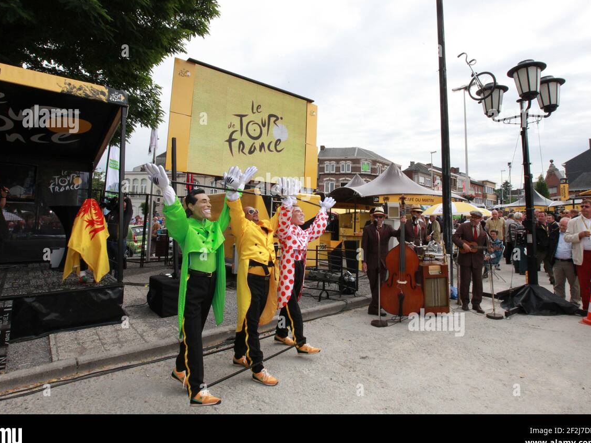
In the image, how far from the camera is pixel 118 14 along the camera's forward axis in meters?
6.10

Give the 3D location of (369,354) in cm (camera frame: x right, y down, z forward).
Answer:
(98, 177, 446)

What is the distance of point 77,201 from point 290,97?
644 centimetres

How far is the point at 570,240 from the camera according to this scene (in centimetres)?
666

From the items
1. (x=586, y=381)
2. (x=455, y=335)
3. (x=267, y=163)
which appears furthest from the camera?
(x=267, y=163)

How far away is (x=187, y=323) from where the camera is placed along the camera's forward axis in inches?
120

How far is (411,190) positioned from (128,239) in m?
11.3

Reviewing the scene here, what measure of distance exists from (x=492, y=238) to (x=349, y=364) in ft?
29.4

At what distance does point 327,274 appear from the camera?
307 inches

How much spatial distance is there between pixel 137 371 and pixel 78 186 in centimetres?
677

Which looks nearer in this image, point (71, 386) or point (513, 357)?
point (71, 386)

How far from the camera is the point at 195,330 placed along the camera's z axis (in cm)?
306

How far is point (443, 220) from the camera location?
7.96 meters

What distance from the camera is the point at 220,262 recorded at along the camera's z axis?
3419 mm

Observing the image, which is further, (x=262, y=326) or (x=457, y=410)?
(x=262, y=326)

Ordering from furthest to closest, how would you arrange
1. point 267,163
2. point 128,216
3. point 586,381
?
point 267,163, point 128,216, point 586,381

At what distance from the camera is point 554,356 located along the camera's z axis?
4575 millimetres

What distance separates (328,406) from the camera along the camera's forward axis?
3063 millimetres

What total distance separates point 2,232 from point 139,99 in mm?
5047

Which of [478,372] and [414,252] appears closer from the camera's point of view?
[478,372]

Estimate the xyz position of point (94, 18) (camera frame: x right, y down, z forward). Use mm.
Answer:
(-3663, -3693, 5698)

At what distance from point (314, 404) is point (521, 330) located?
4478mm

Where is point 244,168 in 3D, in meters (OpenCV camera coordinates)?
(-1.29, -1.32, 8.07)
